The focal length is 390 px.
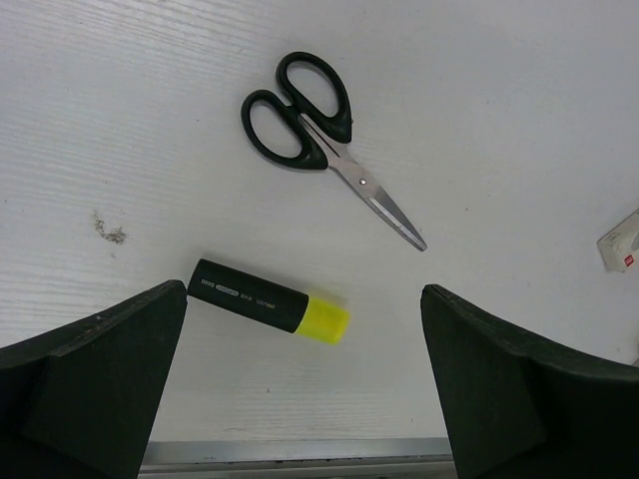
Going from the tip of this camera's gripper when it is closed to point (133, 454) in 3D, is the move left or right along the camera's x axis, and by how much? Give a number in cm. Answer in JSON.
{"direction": "left", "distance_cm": 4.6}

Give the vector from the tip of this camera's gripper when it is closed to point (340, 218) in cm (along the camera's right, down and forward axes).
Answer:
(2.2, -3.5, 10.9)

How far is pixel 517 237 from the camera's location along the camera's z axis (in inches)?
11.88

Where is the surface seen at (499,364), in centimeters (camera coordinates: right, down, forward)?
(4.1, 2.7, 8.6)

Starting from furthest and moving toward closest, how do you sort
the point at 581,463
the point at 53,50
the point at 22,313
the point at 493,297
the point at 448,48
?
1. the point at 493,297
2. the point at 448,48
3. the point at 22,313
4. the point at 53,50
5. the point at 581,463

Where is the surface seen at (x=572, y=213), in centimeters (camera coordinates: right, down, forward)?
(20.7, -2.6, 31.1)

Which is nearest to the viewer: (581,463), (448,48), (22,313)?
(581,463)

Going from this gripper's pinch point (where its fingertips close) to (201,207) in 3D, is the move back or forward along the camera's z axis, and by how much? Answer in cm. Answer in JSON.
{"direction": "forward", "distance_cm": 8.3}

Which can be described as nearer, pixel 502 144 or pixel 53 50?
pixel 53 50

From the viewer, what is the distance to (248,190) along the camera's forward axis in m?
0.24

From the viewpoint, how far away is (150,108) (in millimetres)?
212

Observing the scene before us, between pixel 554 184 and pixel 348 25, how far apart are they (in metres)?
0.20

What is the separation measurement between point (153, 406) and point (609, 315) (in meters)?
0.39

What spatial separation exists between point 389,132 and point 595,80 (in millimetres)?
172

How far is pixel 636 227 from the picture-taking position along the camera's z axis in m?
0.32

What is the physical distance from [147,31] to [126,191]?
0.281 feet

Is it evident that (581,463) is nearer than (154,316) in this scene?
Yes

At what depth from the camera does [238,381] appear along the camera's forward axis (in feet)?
0.87

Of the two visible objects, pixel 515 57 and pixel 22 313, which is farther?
pixel 515 57

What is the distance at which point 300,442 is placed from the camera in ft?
0.97

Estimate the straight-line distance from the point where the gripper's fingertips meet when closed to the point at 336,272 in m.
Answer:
0.12

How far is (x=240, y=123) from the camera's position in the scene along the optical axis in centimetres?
22.7

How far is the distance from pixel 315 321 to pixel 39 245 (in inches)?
6.49

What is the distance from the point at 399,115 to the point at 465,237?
0.10 metres

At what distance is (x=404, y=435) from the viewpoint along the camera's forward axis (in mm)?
318

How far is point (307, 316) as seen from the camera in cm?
25.1

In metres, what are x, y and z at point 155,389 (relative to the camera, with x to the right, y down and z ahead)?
(-0.051, 0.046, 0.124)
